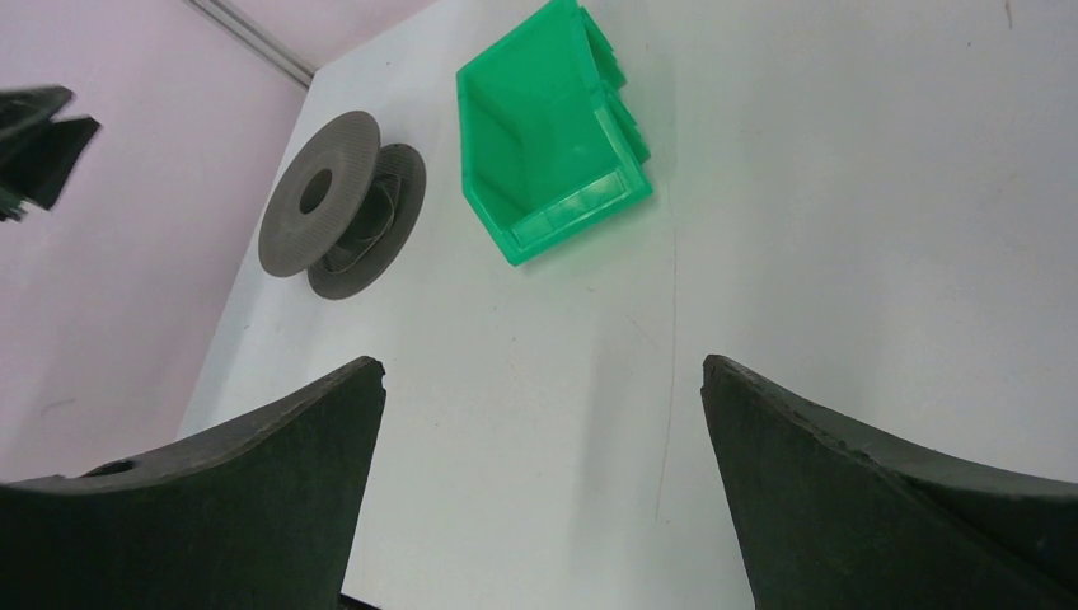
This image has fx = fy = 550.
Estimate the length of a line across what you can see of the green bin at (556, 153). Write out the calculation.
True size ≈ 12.4 cm
Edges: (463, 170), (620, 88)
Size in pixels = √((620 - 463)² + (170 - 88)²) = 177 px
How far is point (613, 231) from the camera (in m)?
0.403
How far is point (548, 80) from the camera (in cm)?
47.3
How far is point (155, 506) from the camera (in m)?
0.062
